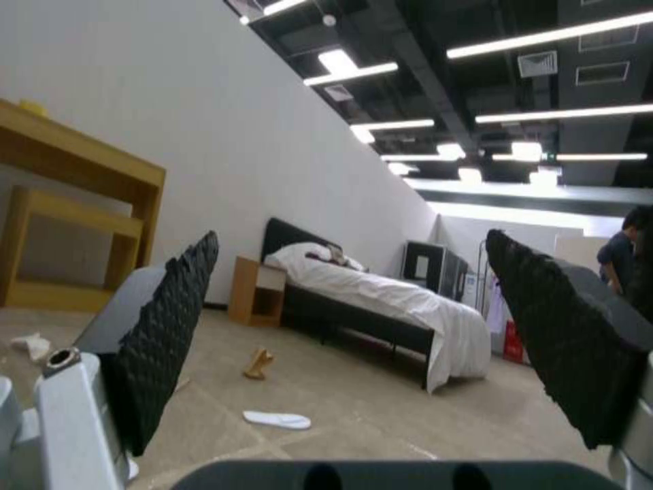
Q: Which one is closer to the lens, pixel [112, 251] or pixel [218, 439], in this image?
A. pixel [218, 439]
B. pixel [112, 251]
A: A
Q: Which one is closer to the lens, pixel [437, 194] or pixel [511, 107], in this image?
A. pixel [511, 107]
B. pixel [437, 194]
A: A
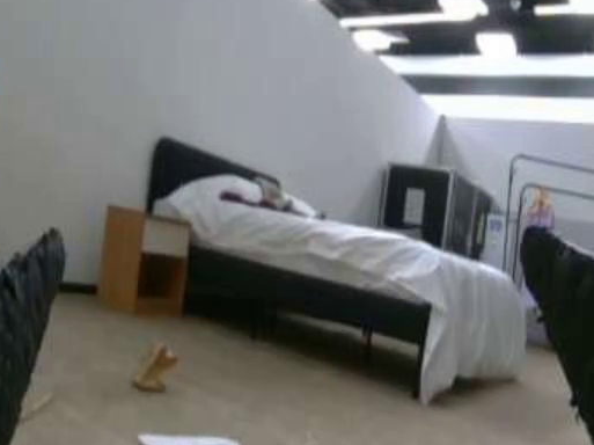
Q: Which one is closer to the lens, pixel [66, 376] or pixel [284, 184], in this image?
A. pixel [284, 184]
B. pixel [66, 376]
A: B
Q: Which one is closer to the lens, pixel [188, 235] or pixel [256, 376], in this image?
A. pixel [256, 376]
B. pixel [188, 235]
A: A
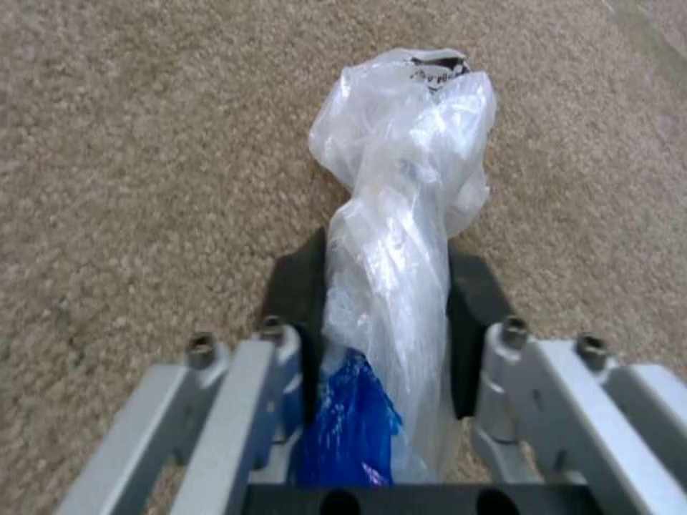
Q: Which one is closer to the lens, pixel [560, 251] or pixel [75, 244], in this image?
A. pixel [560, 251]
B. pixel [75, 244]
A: B
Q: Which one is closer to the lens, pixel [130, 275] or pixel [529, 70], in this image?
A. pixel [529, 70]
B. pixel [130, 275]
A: B
